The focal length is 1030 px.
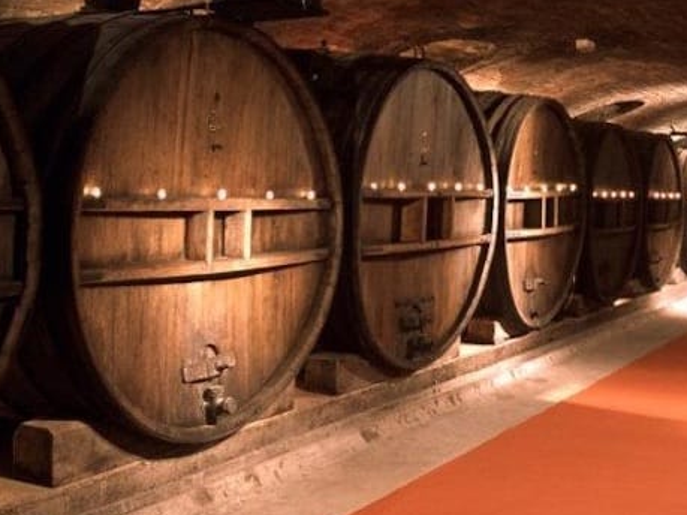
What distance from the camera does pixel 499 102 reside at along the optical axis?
703 cm

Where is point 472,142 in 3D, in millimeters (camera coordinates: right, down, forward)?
(783, -697, 6227)

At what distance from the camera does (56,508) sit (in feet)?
12.1

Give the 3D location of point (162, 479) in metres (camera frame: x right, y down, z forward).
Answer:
(-0.69, 0.86, 4.16)

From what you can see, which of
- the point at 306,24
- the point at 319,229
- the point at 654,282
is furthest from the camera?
the point at 654,282

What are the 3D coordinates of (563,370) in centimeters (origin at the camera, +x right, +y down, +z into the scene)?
(164, 85, 761)

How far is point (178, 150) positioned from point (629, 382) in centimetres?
439

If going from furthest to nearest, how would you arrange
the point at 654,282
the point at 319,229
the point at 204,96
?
the point at 654,282 → the point at 319,229 → the point at 204,96

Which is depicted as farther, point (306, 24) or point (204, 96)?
point (306, 24)

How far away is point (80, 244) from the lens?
143 inches

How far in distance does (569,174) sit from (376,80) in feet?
10.4

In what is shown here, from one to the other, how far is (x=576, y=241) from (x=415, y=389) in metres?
2.67

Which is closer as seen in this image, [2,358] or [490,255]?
[2,358]

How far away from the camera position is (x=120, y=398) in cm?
373

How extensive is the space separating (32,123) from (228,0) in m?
1.18

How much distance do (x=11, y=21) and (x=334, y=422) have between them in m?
2.38

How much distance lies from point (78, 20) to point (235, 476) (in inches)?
77.4

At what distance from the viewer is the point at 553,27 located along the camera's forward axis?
8172mm

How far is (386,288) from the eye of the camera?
18.0ft

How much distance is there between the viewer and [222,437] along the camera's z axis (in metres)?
4.32

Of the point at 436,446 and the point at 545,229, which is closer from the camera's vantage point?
the point at 436,446

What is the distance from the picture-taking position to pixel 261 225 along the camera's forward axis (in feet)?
14.8

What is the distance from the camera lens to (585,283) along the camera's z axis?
8.69 m
